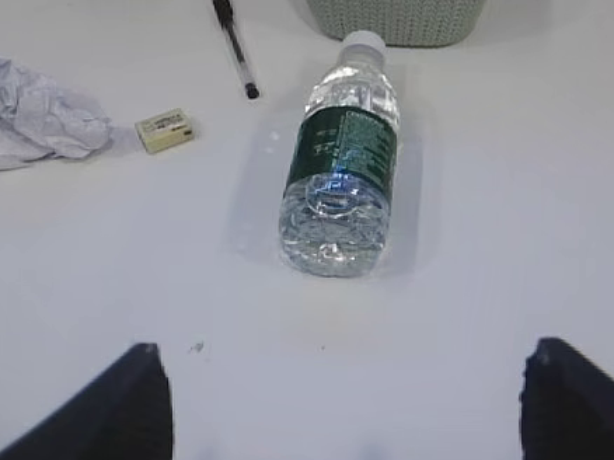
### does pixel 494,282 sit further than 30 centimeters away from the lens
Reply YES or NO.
YES.

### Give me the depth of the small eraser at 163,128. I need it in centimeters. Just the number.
45.6

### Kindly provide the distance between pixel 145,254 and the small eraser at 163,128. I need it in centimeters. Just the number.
9.3

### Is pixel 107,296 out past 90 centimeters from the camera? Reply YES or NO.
NO.

